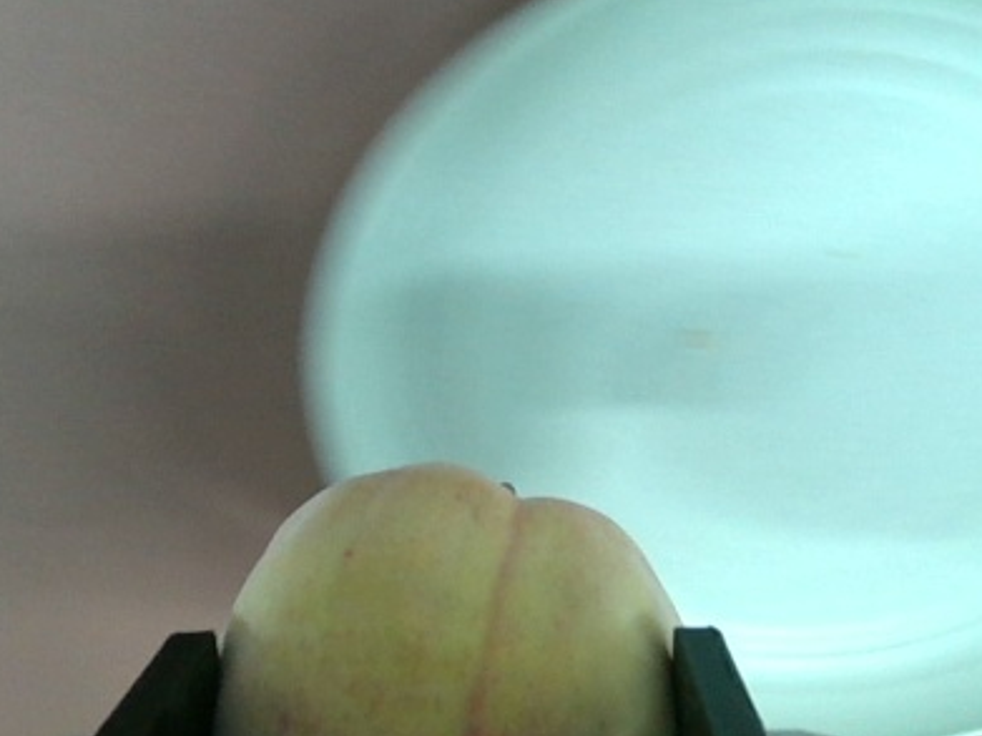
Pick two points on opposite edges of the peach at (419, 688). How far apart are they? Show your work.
Physical span ≈ 6.3 cm
Endpoints: (222, 688), (669, 688)
Span in pixels = 669 − 222 = 447 px
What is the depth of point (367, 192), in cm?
20.5
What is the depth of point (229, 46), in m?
0.209
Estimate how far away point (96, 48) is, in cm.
21.3
